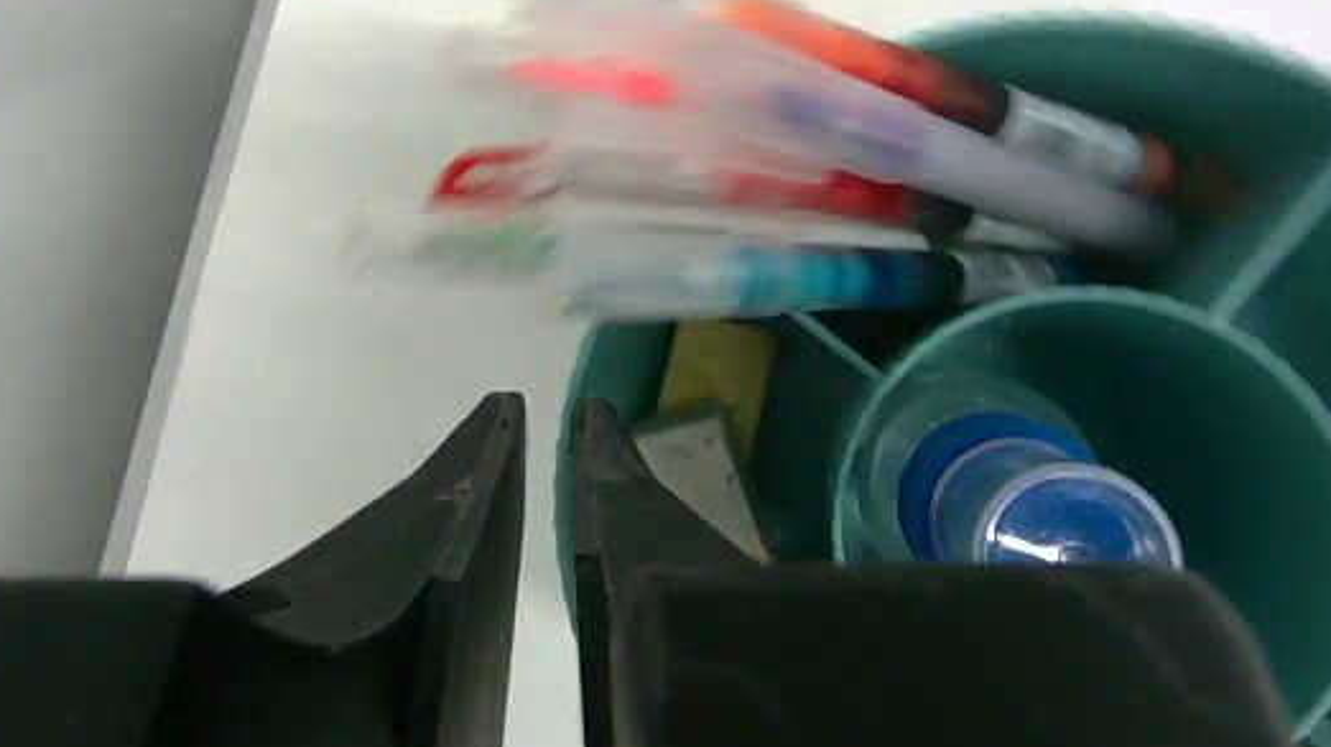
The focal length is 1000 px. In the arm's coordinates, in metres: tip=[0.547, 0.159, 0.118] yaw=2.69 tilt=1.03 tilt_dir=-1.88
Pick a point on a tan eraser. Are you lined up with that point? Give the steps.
Tan eraser: pixel (710, 396)
Going straight down, the gripper lands at: (657, 424)
Offset right in the picture ≈ 0.019 m
Offset up in the picture ≈ 0.005 m
Picture right, in the arm's axes = (cos(yaw), sin(yaw)) = (cos(2.69), sin(2.69)) = (-0.900, 0.436)
Picture up, in the arm's axes = (-sin(yaw), cos(yaw)) = (-0.436, -0.900)
Move = offset right × picture right + offset up × picture up = 0.019 × (-0.900, 0.436) + 0.005 × (-0.436, -0.900) = (-0.019, 0.004) m
New position = tip + move = (0.547, 0.159) + (-0.019, 0.004) = (0.528, 0.163) m
Distance to move = √((-0.019)² + 0.004²) = 0.019 m
Lined up (within 0.02 m)? 0.019 < 0.02, so yes
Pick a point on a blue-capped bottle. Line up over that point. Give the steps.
Blue-capped bottle: pixel (1028, 506)
Going straight down, the gripper lands at: (657, 424)
Offset right in the picture ≈ 0.065 m
Offset up in the picture ≈ -0.012 m
Picture right, in the arm's axes = (cos(yaw), sin(yaw)) = (cos(2.69), sin(2.69)) = (-0.900, 0.436)
Picture up, in the arm's axes = (-sin(yaw), cos(yaw)) = (-0.436, -0.900)
Move = offset right × picture right + offset up × picture up = 0.065 × (-0.900, 0.436) + (-0.012) × (-0.436, -0.900) = (-0.053, 0.039) m
New position = tip + move = (0.547, 0.159) + (-0.053, 0.039) = (0.494, 0.198) m
Distance to move = √((-0.053)² + 0.039²) = 0.066 m
Already lined up (within 0.02 m)? 0.066 ≥ 0.02, so no
